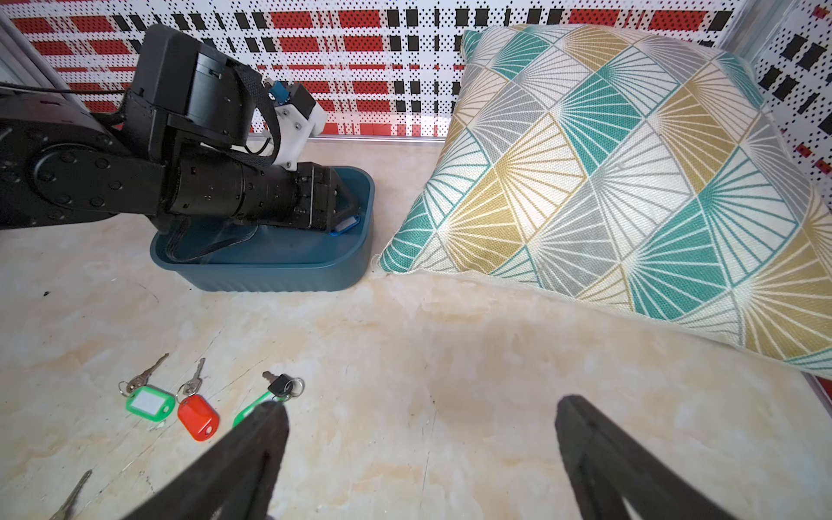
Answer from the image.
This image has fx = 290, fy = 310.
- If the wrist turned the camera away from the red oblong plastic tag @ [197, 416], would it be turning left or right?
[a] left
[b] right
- b
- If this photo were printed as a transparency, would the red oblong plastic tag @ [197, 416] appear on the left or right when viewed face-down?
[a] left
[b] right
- b
